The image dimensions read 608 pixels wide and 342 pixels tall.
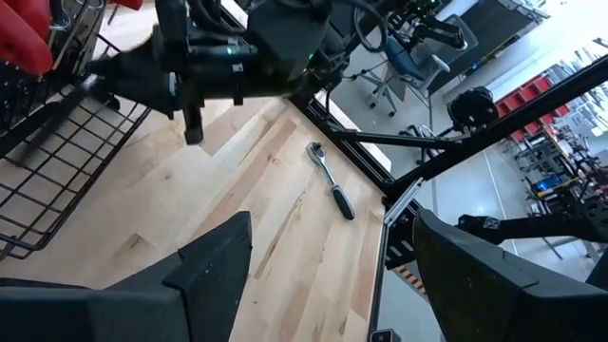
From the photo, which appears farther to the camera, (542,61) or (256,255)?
(542,61)

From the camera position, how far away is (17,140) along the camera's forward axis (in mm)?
338

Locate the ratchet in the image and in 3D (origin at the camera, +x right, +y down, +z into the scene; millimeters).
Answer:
[331,178], at (57, 10, 701)

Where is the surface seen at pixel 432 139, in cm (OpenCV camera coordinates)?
(30.9, -8.4, 74.7)

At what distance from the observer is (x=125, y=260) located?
1.162 feet

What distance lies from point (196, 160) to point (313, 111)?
38.8 centimetres

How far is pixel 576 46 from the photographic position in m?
4.238

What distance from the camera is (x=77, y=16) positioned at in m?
0.301

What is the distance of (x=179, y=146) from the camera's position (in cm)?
48.5

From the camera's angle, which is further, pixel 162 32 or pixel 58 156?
pixel 58 156

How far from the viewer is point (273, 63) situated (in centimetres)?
28.3

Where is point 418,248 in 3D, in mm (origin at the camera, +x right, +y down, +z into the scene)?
(36, 24, 98)

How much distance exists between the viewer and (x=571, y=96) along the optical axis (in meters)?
0.584

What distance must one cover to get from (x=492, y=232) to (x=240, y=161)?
0.701 m

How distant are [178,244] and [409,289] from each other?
205.7cm

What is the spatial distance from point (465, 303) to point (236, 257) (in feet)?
0.198

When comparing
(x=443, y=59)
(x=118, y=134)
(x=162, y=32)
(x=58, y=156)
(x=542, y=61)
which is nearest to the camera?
(x=162, y=32)

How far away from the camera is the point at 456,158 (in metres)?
0.733
